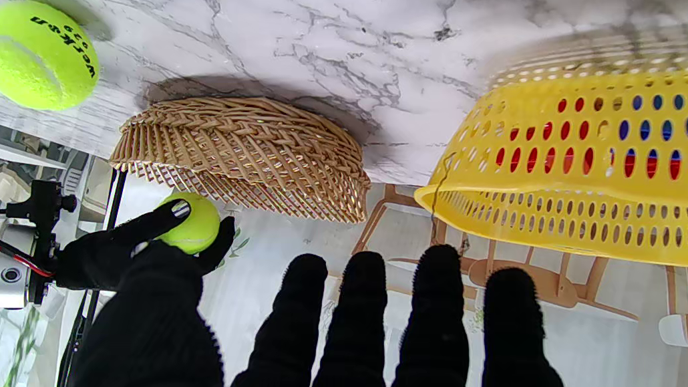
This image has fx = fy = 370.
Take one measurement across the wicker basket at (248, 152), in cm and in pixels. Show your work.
Actual span ≈ 23.7 cm
Edge pixels: (125, 122), (367, 178)
Apparent span = sqrt((367 - 125)^2 + (178 - 122)^2) = 248 px
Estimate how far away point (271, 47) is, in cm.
22.0
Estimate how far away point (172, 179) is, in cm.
48.7
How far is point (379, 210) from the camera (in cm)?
79.4
